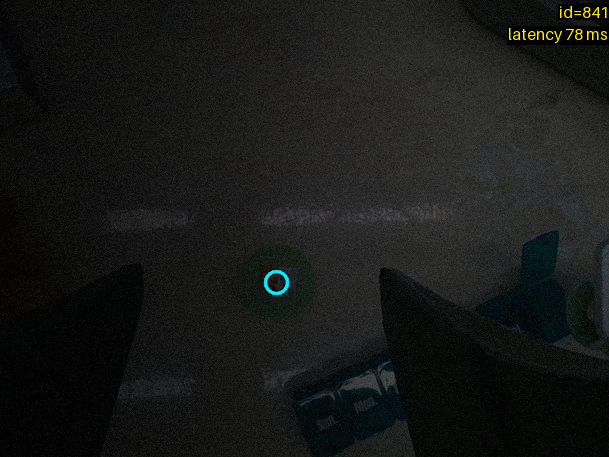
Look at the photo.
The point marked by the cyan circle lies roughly 0.11 meters from the fingertips.
